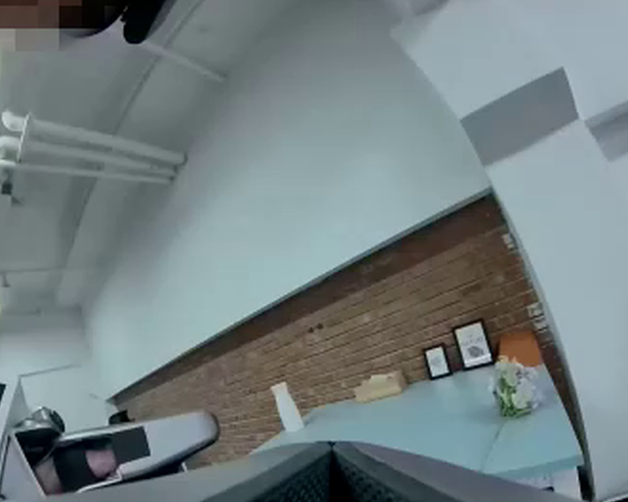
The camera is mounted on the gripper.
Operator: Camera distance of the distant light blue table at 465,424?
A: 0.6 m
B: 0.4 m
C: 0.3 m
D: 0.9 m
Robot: A
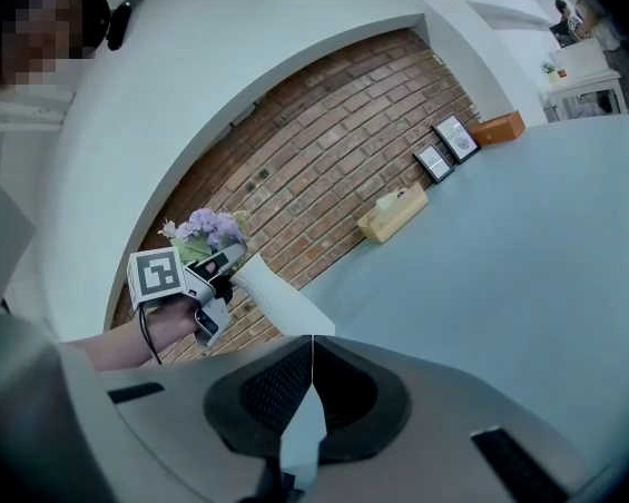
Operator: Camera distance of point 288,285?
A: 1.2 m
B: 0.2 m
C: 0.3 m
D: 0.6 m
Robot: C
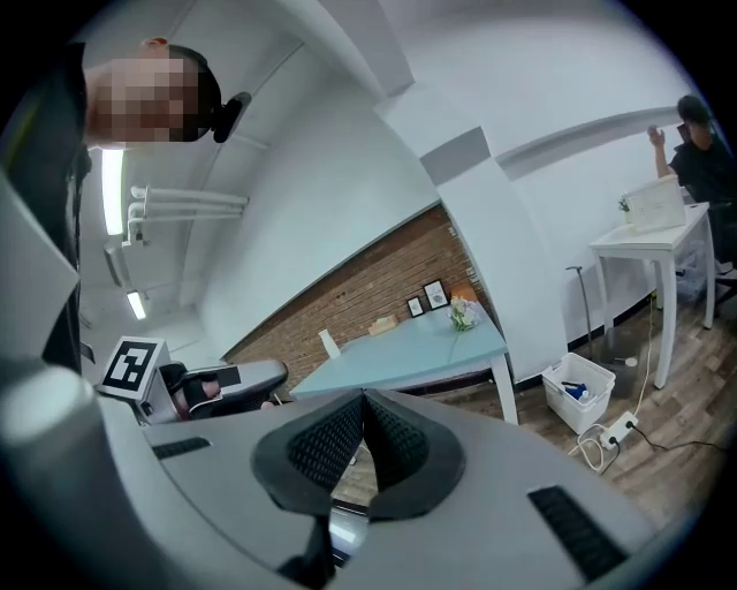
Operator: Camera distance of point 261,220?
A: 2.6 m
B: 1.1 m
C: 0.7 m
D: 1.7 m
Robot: D
